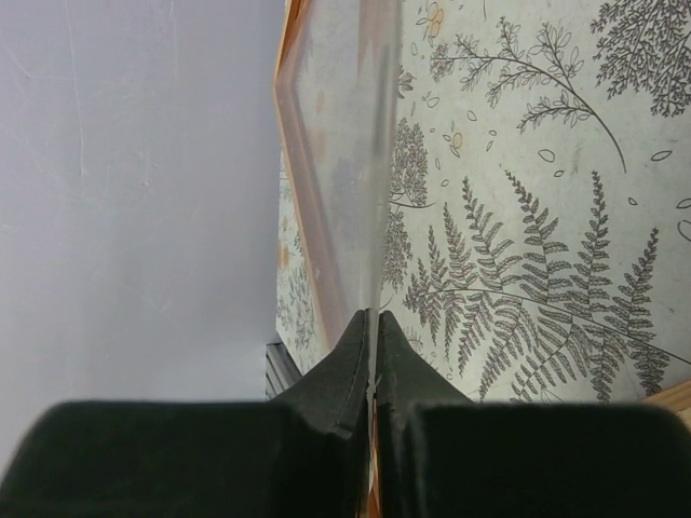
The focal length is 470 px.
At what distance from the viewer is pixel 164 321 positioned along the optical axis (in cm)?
61.5

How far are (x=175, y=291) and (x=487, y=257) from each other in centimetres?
49.9

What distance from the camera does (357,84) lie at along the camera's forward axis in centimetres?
33.3

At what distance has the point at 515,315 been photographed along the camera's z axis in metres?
0.181

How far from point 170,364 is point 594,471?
2.173ft

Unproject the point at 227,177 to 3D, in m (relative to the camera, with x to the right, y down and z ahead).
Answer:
(-0.147, -0.102, 0.596)

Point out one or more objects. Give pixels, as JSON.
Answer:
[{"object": "thin clear sheet", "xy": [352, 162]}]

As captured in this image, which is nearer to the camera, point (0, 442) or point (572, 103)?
point (572, 103)

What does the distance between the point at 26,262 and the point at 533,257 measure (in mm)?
573

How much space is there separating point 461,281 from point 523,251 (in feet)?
0.144

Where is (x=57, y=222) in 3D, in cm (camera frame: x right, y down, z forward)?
(-32.5, -4.1, 54.9)

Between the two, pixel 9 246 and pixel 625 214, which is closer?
pixel 625 214

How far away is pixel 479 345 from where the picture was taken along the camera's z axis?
8.01 inches

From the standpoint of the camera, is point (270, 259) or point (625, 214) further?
point (270, 259)

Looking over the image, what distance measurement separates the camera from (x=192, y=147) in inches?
22.61

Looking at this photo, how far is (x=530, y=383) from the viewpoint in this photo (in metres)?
0.174

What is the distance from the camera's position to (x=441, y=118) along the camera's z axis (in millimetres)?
228

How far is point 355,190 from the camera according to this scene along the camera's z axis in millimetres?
340
